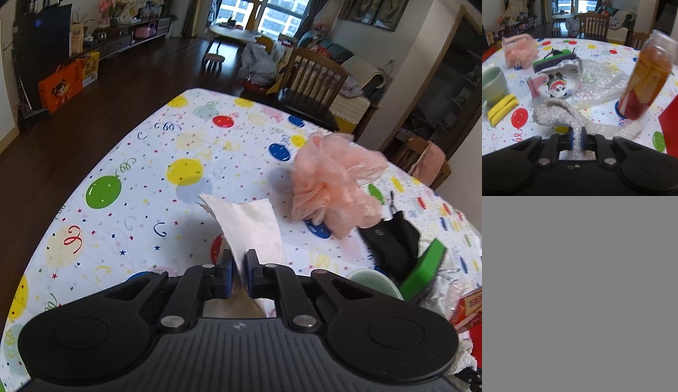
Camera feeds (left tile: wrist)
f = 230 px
**Compare the balloon-print table near (120, 217) with the spot at pixel (127, 129): which one is closer to the camera?**
The balloon-print table near (120, 217).

**Distance from camera: which is greater, the white paper tissue near (249, 226) or the pink bath pouf near (334, 184)?**
The pink bath pouf.

**the spot at pixel (162, 18) or the spot at pixel (390, 65) nearer to camera**
The spot at pixel (390, 65).

**dist the balloon-print table near (120, 217) to the spot at pixel (181, 188)? Write numbers in words.**
Three inches.

**Give me the range from the camera to the spot at pixel (384, 120). Write numbers in words.**
Sixty-nine inches.

